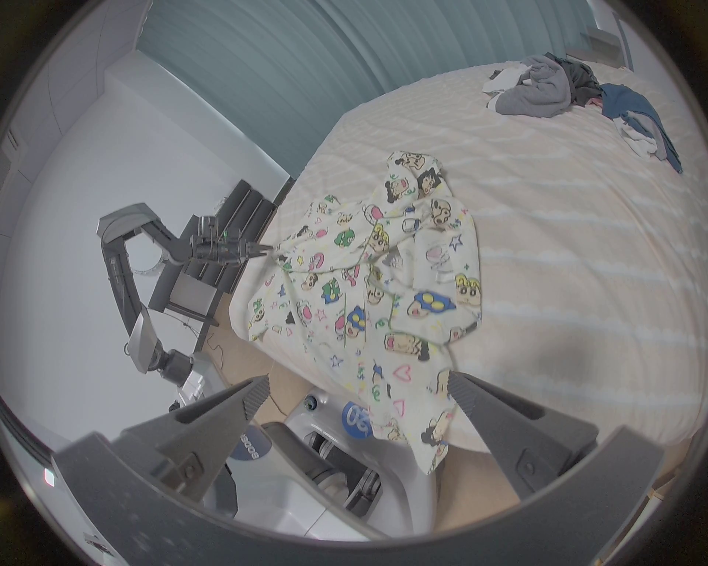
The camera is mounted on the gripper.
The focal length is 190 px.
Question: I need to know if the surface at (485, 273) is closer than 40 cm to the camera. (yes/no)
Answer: yes

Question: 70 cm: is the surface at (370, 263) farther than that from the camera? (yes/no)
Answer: no

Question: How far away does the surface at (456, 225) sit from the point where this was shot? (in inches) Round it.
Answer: 10 in

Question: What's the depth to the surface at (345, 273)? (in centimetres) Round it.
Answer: 36 cm

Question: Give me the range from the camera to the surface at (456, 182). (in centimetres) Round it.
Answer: 31 cm

